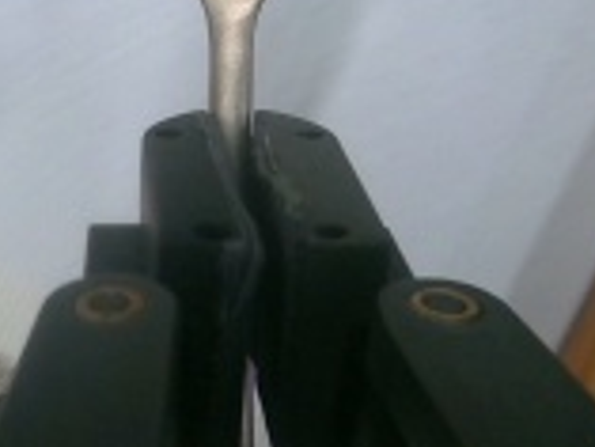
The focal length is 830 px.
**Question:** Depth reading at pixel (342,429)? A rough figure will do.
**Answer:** 9 cm

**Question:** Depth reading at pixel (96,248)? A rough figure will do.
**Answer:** 9 cm

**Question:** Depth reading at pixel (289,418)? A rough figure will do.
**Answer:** 9 cm

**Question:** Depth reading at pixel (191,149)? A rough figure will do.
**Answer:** 11 cm

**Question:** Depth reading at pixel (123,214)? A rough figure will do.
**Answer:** 16 cm

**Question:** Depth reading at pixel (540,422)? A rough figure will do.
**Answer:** 7 cm

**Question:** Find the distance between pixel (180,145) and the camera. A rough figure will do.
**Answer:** 11 cm

